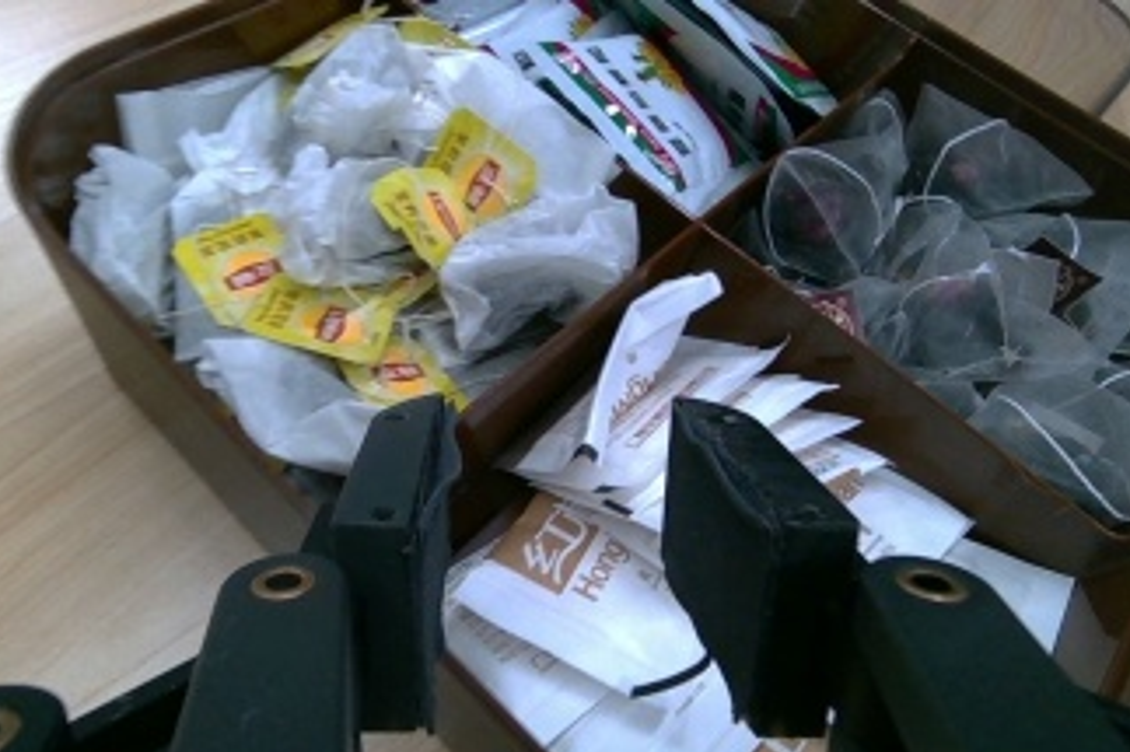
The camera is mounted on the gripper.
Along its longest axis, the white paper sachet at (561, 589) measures 0.047 m.
